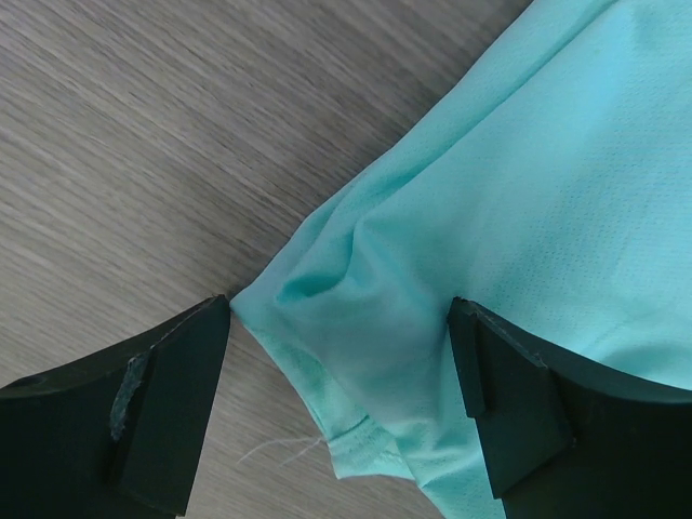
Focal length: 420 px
The teal cloth located at <434, 271> sits 14.4 centimeters from the camera.
The estimated depth of pixel <577, 382> from the camera is 7.4 centimeters.
Pixel <426, 133> appears at a camera distance of 13.2 centimeters.
The z-distance from the camera to pixel <313, 434> is 17.0 centimeters.
Seen from the camera, pixel <535, 79> lies at a depth of 12.9 centimeters.
